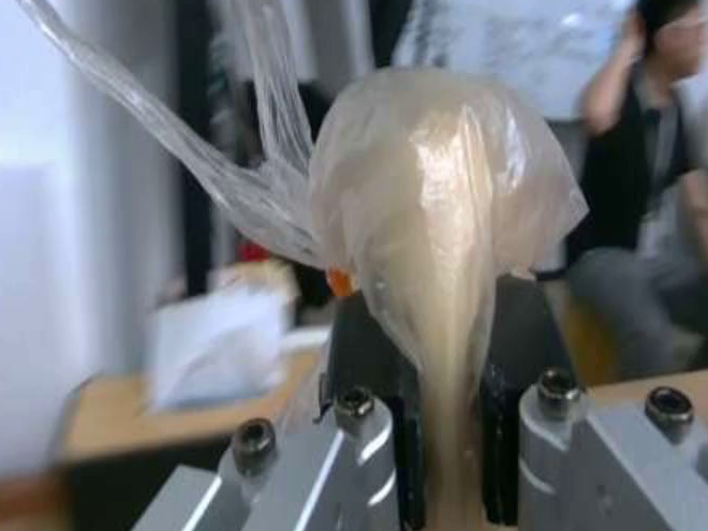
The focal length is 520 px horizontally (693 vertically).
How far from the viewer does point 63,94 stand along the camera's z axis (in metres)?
0.48

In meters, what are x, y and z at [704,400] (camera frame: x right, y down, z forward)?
(0.283, 0.082, 0.404)

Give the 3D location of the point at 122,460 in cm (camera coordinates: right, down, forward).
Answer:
(-14.8, 9.4, 35.1)

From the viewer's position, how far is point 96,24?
448 millimetres

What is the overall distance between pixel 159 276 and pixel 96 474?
6.97 inches

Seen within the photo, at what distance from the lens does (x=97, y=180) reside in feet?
1.61

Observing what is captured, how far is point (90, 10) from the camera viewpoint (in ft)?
1.45

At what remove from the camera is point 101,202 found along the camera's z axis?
1.625 feet

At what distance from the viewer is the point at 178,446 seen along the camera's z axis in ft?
1.22

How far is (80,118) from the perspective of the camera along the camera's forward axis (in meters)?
0.48

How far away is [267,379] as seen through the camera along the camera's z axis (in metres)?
0.42

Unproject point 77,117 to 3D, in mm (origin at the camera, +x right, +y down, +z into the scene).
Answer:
(-247, -100, 481)

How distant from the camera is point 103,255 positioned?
51.4 centimetres
